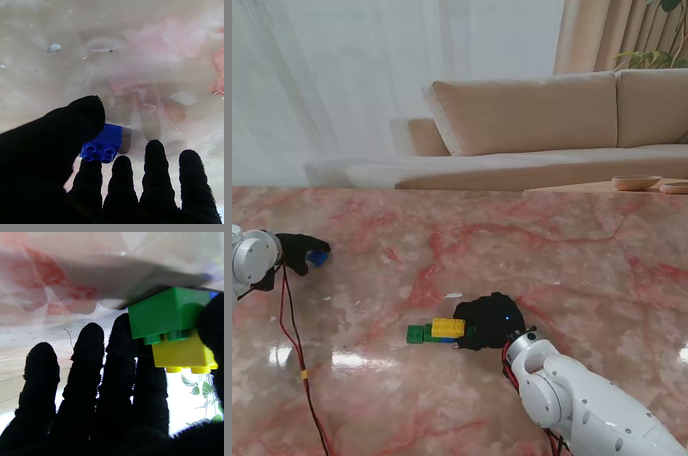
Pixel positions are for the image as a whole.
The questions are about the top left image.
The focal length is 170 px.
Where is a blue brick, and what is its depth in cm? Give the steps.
Pixel: (102, 144)
Opposite edges: (98, 160), (106, 123)
Apparent span = sqrt((106 - 98)^2 + (160 - 123)^2) = 38 px
Physical span ≈ 3.5 cm
Distance from the camera = focal length * physical span / apparent span = 170 * 3.5 / 38 = 15.7 cm
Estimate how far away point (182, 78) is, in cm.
12.0
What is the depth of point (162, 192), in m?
0.116
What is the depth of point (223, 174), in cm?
22.8
